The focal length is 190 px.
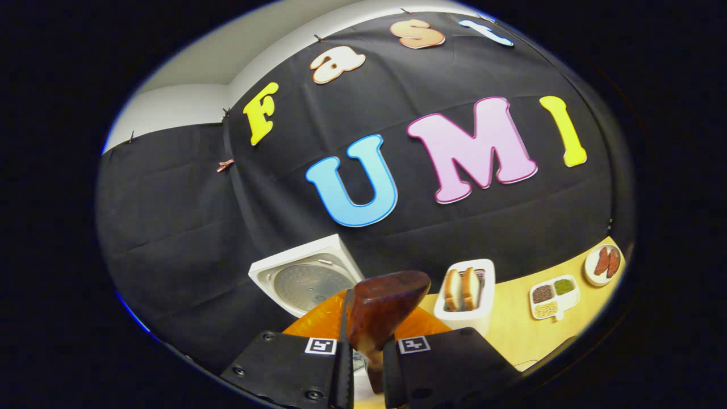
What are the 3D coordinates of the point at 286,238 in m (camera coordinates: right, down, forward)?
(-0.341, 0.146, 0.753)

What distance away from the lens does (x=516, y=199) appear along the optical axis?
438 mm

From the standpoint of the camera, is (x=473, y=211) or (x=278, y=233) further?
(x=278, y=233)

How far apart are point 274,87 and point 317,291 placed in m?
0.979

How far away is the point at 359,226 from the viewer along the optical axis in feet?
2.226

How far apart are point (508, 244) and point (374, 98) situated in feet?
2.423

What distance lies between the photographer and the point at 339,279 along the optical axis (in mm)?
343

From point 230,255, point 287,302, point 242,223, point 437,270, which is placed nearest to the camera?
point 287,302

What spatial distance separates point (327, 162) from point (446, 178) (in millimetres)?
411

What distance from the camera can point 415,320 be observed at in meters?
0.083

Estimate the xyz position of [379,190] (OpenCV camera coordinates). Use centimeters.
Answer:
(5.4, -7.1, 61.5)

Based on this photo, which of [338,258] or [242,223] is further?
[242,223]

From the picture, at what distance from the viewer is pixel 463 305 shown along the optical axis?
0.990 ft

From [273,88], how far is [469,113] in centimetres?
86.0

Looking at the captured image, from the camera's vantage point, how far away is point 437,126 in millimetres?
486

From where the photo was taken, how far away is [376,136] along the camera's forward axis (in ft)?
1.854

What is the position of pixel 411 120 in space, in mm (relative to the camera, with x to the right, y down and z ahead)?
(153, -324, 511)

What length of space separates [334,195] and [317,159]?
0.552ft

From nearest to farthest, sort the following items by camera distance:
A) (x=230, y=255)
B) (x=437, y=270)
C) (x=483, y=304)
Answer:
(x=483, y=304), (x=437, y=270), (x=230, y=255)

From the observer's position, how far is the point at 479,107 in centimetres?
40.6

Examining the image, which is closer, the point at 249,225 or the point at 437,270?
the point at 437,270

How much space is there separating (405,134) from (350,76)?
35.9cm

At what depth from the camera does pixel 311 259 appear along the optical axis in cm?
32.2
